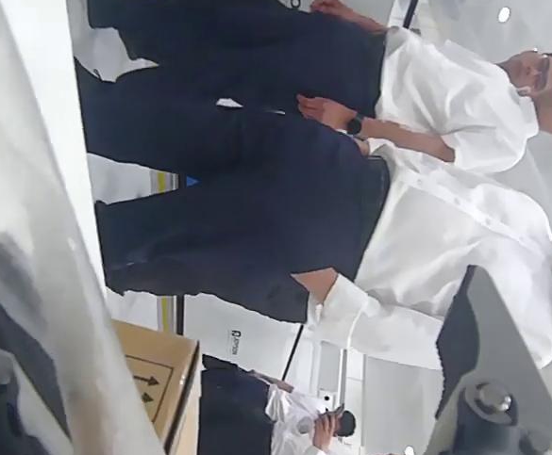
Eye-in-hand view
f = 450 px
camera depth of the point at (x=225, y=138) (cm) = 101.2
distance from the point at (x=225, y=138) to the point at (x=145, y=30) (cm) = 63.0
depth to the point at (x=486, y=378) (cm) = 8.5
